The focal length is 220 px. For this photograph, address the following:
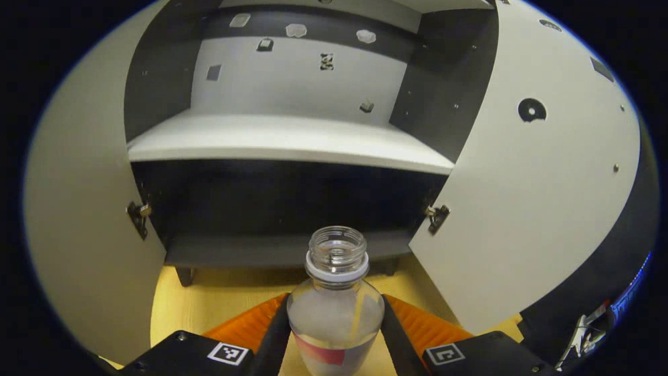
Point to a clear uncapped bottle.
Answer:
[334, 312]

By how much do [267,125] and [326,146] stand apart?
0.11 m

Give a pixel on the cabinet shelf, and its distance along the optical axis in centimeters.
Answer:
[285, 139], 23.8 centimeters

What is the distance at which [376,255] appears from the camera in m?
0.33

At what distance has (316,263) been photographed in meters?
0.10

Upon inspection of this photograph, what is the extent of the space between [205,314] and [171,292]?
0.313ft

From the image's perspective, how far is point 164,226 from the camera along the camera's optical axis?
268 millimetres

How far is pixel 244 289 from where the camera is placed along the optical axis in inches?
13.27

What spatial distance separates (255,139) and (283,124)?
0.315 ft

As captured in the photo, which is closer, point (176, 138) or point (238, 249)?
point (176, 138)

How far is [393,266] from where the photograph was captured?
0.41m

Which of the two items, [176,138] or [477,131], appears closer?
[176,138]

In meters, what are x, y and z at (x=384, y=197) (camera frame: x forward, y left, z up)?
(0.483, -0.116, -0.024)

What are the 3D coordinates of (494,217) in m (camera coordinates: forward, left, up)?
(0.215, -0.205, -0.037)

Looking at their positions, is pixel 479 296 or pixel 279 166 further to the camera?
pixel 279 166

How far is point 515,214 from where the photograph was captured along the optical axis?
7.33 inches

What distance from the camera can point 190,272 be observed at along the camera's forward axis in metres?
0.32

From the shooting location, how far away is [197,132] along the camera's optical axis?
0.734ft

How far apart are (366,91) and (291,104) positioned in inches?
6.93
